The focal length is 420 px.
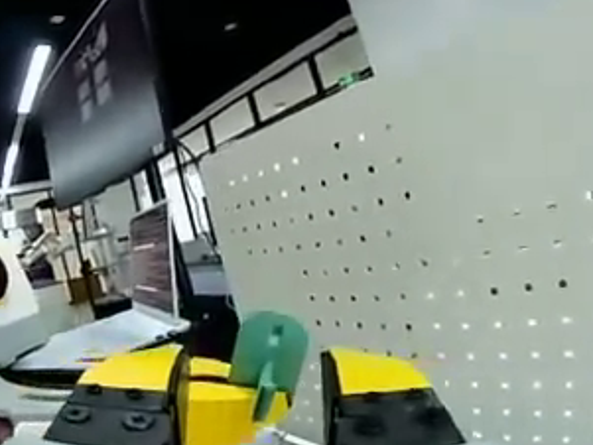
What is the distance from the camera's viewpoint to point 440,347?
0.995 feet

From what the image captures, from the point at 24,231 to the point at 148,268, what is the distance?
5.04 metres

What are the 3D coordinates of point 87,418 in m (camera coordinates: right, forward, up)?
(-0.042, 0.073, -0.044)

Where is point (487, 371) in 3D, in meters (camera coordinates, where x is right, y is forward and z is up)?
(0.144, 0.276, -0.115)

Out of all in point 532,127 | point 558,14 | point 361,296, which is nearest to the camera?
point 558,14

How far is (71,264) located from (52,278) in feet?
1.02

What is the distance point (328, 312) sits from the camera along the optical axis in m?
0.38

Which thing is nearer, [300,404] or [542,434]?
[542,434]

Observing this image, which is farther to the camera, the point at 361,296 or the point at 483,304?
the point at 361,296

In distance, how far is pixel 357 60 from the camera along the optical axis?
141.47 inches

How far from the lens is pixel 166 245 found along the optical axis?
790mm

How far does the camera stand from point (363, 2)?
2.75m

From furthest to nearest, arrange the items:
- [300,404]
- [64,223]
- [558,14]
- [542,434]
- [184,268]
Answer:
[64,223], [184,268], [300,404], [542,434], [558,14]

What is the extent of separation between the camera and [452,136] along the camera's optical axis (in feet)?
0.85

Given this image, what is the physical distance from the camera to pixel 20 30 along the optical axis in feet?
7.80

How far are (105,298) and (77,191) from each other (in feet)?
12.07

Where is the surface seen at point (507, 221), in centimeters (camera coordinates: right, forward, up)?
(13.6, 24.5, -0.4)

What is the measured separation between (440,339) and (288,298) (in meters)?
0.17

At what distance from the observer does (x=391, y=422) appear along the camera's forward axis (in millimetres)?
80

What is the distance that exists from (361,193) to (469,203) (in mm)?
92

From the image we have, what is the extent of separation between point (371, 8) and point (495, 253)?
294.4 centimetres

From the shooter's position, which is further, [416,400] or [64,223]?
[64,223]

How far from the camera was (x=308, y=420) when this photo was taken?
1.469ft
